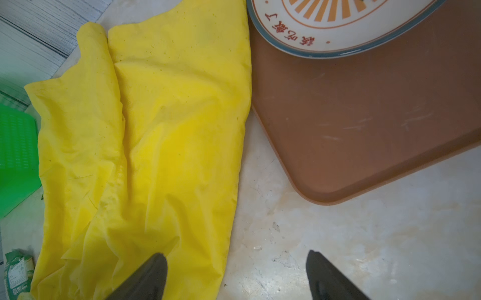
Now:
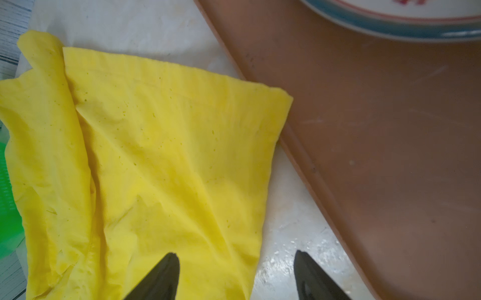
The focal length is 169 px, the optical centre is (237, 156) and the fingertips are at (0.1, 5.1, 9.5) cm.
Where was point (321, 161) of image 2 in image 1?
[272, 119]
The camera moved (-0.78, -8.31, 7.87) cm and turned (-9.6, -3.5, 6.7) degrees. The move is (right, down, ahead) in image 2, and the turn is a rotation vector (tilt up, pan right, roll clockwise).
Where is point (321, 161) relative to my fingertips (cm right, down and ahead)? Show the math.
Same point in image 1: (272, 119)
Lens distortion: small
Corrected for the turn = (272, 119) rotated by (9.6, 3.5, -6.7) degrees = (279, 82)
Disparity in y = 82 - 161 = -79 px
Pixels from centre = 82 - 156 = -74 px
Depth = (focal length · move down - pixels from centre · move ahead) / disparity = (169 · (-8.31) - (-74) · 7.87) / (-79) = (-1404.39 - (-582.38)) / (-79) = -822.01 / (-79) = 10.4 cm
Right of the camera = (x - centre x) · depth / focal length = (321 - 237) · 10.4 / 169 = 5.2 cm
Down from the camera = (y - centre y) · depth / focal length = (161 - 156) · 10.4 / 169 = 0.3 cm
Offset = (right, down, depth) - fingertips = (5.2, 0.3, 10.4) - (0.1, 5.1, 9.5) = (5.1, -4.8, 0.9) cm
Between the fingers? no
